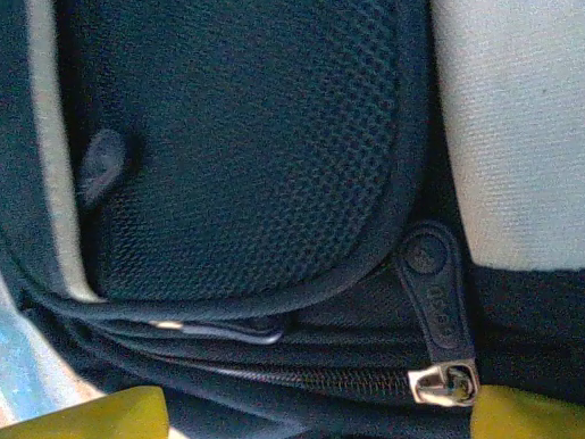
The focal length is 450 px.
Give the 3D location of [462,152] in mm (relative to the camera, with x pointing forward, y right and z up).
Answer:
(72, 28, 11)

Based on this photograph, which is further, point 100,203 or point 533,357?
point 100,203

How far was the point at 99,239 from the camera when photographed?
12.4 cm

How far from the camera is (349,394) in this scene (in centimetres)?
9.7

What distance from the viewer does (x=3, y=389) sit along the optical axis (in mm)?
311

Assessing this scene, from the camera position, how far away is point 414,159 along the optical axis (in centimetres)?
7.5

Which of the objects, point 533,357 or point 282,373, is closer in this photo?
point 533,357

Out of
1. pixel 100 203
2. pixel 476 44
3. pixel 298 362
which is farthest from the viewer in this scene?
pixel 100 203

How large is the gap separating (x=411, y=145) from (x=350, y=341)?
43mm

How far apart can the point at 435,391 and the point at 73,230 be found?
10.1 centimetres

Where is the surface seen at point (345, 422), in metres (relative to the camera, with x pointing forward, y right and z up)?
(0.099, 0.012, -0.046)

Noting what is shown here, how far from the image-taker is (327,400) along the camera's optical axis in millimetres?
102

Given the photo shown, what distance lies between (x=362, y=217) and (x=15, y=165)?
0.109 metres

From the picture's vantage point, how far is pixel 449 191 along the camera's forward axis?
78 mm

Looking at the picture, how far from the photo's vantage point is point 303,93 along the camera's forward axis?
0.280 ft

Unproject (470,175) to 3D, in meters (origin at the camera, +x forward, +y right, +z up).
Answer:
(0.072, 0.029, 0.007)

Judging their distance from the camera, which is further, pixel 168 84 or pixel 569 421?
pixel 168 84

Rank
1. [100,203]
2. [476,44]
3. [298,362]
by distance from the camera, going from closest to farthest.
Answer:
[476,44], [298,362], [100,203]

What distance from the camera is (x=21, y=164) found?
0.431 ft

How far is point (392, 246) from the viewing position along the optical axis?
0.081 m

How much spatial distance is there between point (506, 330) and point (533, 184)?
2.7cm

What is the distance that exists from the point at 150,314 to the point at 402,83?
8.1 cm

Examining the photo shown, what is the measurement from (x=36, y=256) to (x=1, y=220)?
28mm
